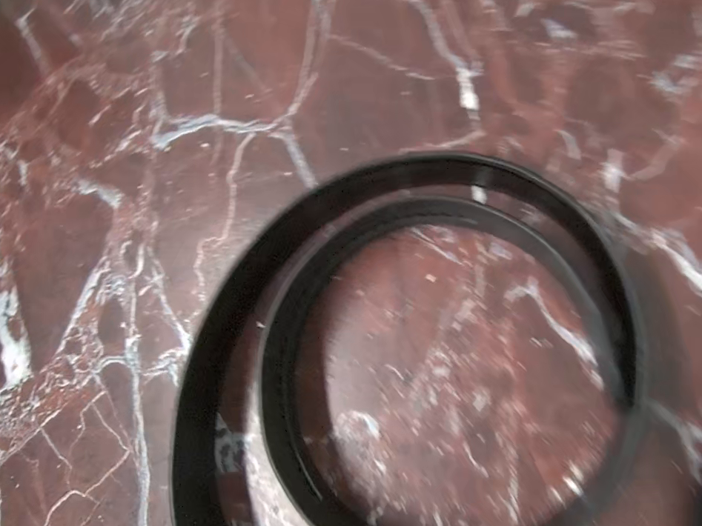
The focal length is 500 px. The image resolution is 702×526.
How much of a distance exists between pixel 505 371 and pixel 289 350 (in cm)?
11.0

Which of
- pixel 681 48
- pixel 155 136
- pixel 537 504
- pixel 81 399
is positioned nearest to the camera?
pixel 537 504

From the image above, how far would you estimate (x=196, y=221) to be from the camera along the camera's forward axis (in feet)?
0.986

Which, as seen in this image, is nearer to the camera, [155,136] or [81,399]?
[81,399]

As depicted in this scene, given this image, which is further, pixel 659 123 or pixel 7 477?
pixel 7 477

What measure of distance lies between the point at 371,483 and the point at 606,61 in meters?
0.234

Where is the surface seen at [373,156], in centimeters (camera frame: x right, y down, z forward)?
(1.5, -5.3, 27.6)

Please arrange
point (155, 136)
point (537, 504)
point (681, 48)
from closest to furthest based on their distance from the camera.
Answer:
point (537, 504), point (681, 48), point (155, 136)

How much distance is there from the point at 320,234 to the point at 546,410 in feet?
0.461

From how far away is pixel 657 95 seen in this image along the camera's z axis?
0.237 m

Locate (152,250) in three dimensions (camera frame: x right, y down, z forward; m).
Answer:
(-0.108, -0.005, 0.305)

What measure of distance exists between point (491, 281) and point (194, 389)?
0.512 feet

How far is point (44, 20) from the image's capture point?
1.187 feet

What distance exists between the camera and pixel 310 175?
0.936 ft

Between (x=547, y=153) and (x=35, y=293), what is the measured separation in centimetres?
29.7

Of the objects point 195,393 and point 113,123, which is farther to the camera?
point 113,123

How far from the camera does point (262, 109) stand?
0.993 feet

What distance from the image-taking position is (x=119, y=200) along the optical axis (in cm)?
31.8

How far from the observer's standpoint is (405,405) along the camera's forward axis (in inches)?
9.61

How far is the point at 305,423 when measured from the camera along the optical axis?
25.8 cm

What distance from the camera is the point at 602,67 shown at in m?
0.248

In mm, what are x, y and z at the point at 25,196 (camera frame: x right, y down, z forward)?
(-189, -35, 338)

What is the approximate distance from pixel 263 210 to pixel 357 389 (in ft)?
0.349
